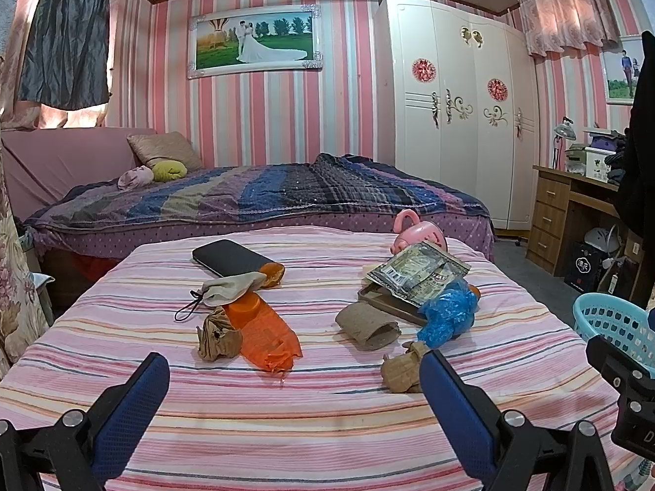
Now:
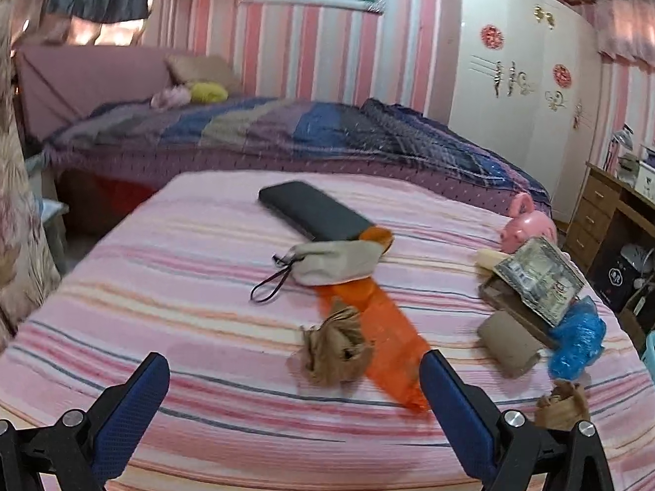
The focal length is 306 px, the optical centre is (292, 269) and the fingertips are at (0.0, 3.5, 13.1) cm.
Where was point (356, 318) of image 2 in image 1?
[225, 315]
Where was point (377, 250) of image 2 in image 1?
[261, 277]
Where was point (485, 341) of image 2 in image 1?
[342, 326]
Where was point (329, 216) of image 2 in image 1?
[238, 261]
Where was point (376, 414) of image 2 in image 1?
[243, 375]
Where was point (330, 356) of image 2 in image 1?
[208, 339]
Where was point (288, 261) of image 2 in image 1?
[200, 293]
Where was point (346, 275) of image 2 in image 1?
[236, 296]
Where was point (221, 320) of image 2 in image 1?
[155, 333]
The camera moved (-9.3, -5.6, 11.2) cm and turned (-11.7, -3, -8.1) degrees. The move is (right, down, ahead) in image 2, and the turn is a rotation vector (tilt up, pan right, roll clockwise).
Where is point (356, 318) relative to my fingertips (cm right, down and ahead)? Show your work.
In image 1: (225, 315)
Lens distortion: small
Without the rotation = (225, 315) rotated by (11.7, 3, 8.1) degrees = (241, 244)
Disparity in x = 241 - 356 = -115 px
Pixels from centre = 241 - 292 = -51 px
Depth = (focal length * move right - pixels from centre * move ahead) / disparity = (306 * (-9.3) - (-51) * 11.2) / (-115) = (-2845.8 - (-571.2)) / (-115) = -2274.6 / (-115) = 19.8 cm
Right of the camera = (x - centre x) * depth / focal length = (356 - 292) * 19.8 / 306 = 4.1 cm
Down from the camera = (y - centre y) * depth / focal length = (318 - 269) * 19.8 / 306 = 3.2 cm
From the fingertips = (right, down, depth) - fingertips = (4.1, 3.2, 19.8) - (0.0, 3.5, 13.1) = (4.1, -0.3, 6.7) cm
If I closed now, would that point be between the fingertips? no
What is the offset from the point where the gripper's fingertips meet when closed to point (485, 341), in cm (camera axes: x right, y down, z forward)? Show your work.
In image 1: (342, 326)
Lens distortion: too large to triangulate
Estimated depth: about 20.8 cm
Right of the camera: about 15.8 cm
Down from the camera: about 5.8 cm
From the fingertips = (right, down, depth) - fingertips = (15.8, 5.8, 20.8) - (0.0, 3.5, 13.1) = (15.8, 2.3, 7.7) cm
If I closed now, would that point be between the fingertips? no
